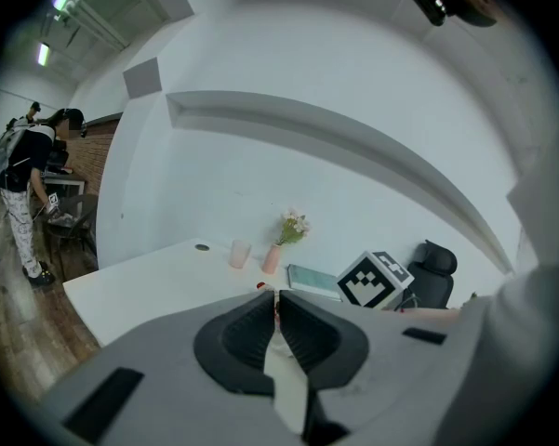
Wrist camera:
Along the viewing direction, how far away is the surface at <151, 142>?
approximately 21.3 in

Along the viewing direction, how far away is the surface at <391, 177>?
approximately 24.4 in

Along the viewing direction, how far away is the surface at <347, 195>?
approximately 25.2 in

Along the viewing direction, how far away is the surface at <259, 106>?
approximately 21.7 in

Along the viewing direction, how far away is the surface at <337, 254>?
approximately 26.4 in

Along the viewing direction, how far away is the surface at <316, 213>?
approximately 25.8 in

